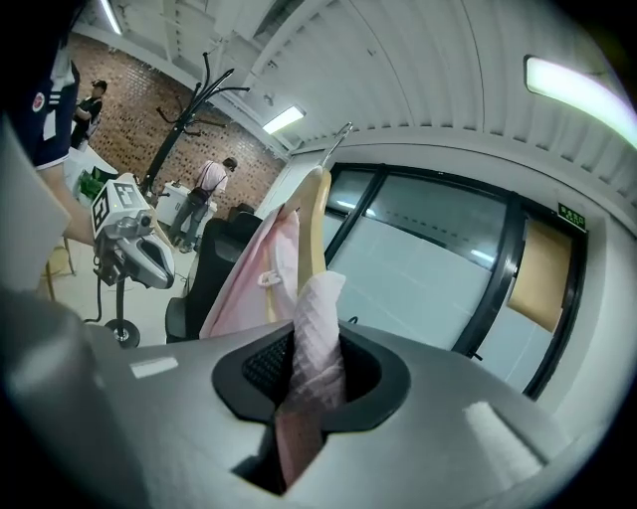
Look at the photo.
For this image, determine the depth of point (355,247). 1759 millimeters
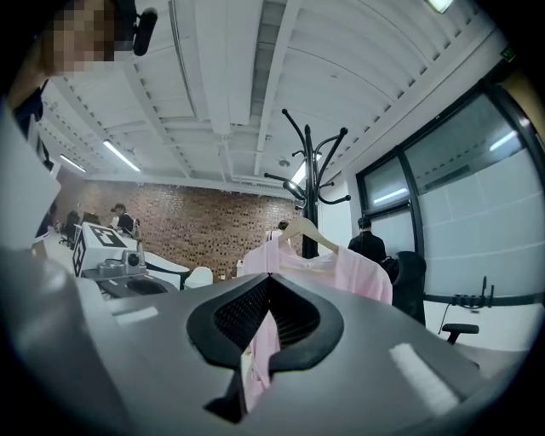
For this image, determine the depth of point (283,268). 361 millimeters
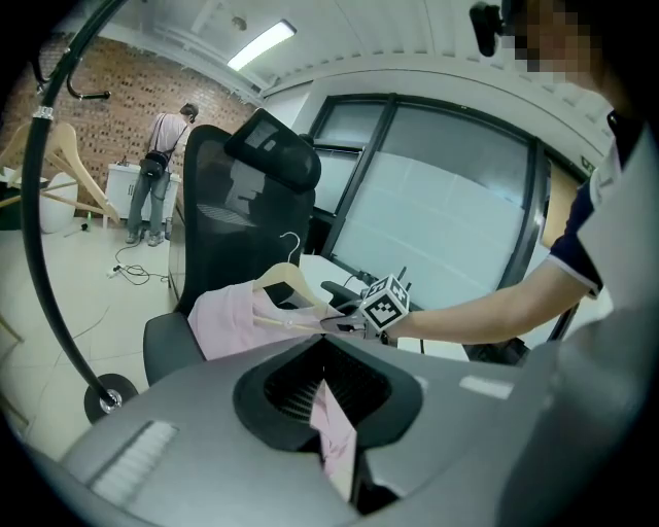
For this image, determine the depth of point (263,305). 328 millimeters
